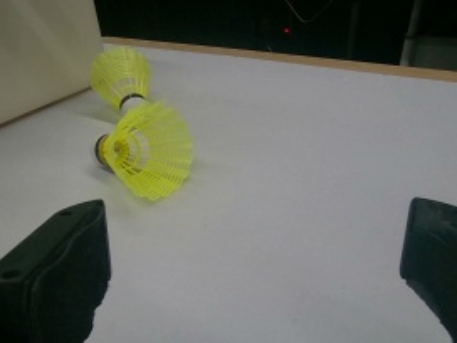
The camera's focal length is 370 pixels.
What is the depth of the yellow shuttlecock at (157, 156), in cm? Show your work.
Physical size: about 6.0 cm
Opposite edges: (122, 119), (182, 183)
Size in pixels = sqrt((182 - 122)^2 + (183 - 119)^2) = 88 px
Distance = focal length * physical size / size in pixels = 370 * 6.0 / 88 = 25.2 cm
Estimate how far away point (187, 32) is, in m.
1.915
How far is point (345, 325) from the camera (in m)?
0.166
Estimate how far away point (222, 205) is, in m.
0.244
